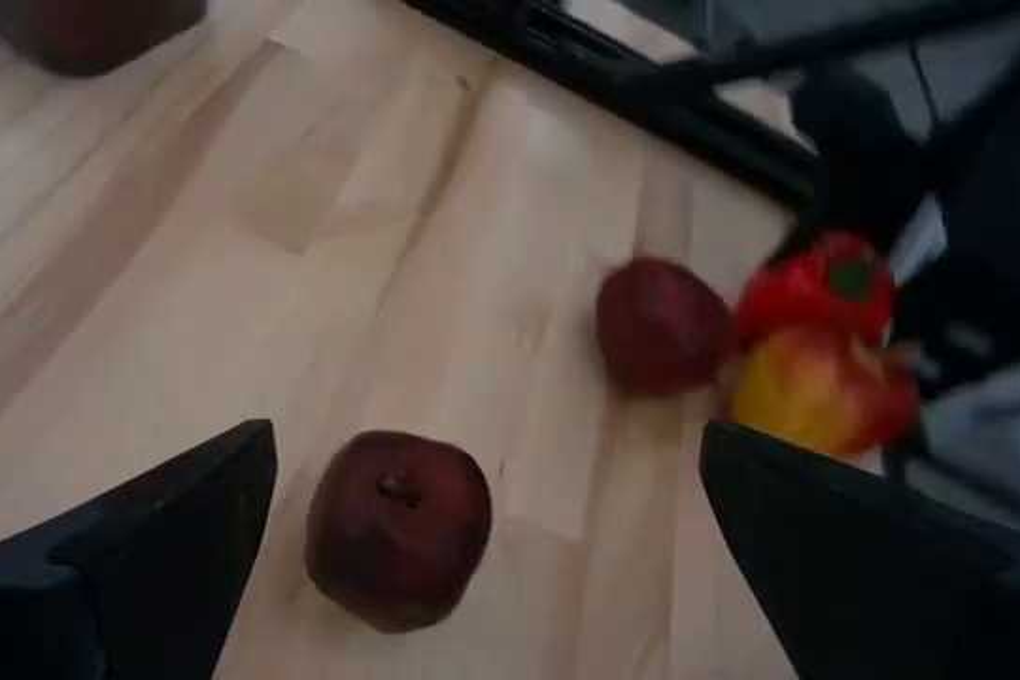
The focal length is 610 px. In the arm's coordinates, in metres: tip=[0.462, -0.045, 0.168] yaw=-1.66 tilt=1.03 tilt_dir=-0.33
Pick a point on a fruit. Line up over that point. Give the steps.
Fruit: pixel (401, 503)
Spot straight below the gripper: (348, 597)
Error right in the image ≈ 0.010 m
Error up in the image ≈ 0.025 m
Image right, in the arm's axes = (cos(yaw), sin(yaw)) = (cos(-1.66), sin(-1.66)) = (-0.089, -0.996)
Image up, in the arm's axes = (-sin(yaw), cos(yaw)) = (0.996, -0.089)
Move = error right × image right + error up × image up = 0.010 × (-0.089, -0.996) + 0.025 × (0.996, -0.089) = (0.024, -0.012) m
Goal = tip + move = (0.462, -0.045) + (0.024, -0.012) = (0.486, -0.057) m
Length of the move = √(0.024² + (-0.012)²) = 0.027 m
Lined up to begin with (within 0.02 m)? 0.027 ≥ 0.02, so no
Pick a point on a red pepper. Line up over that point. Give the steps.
Red pepper: pixel (828, 289)
Spot straight below the gripper: (348, 597)
Error right in the image ≈ 0.230 m
Error up in the image ≈ 0.164 m
Image right, in the arm's axes = (cos(yaw), sin(yaw)) = (cos(-1.66), sin(-1.66)) = (-0.089, -0.996)
Image up, in the arm's axes = (-sin(yaw), cos(yaw)) = (0.996, -0.089)
Move = error right × image right + error up × image up = 0.230 × (-0.089, -0.996) + 0.164 × (0.996, -0.089) = (0.143, -0.244) m
Goal = tip + move = (0.462, -0.045) + (0.143, -0.244) = (0.605, -0.289) m
Length of the move = √(0.143² + (-0.244)²) = 0.283 m
Lined up to begin with (within 0.02 m)? 0.283 ≥ 0.02, so no
